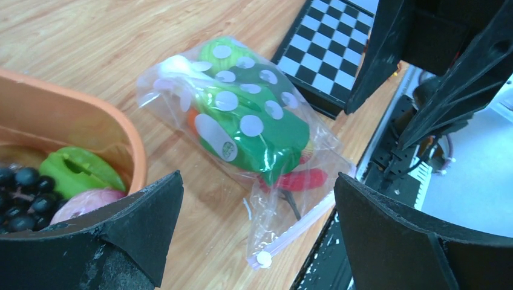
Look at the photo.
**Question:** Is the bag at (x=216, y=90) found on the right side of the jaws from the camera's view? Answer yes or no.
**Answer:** No

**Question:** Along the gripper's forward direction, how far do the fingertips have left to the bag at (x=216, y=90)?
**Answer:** About 16.2 cm

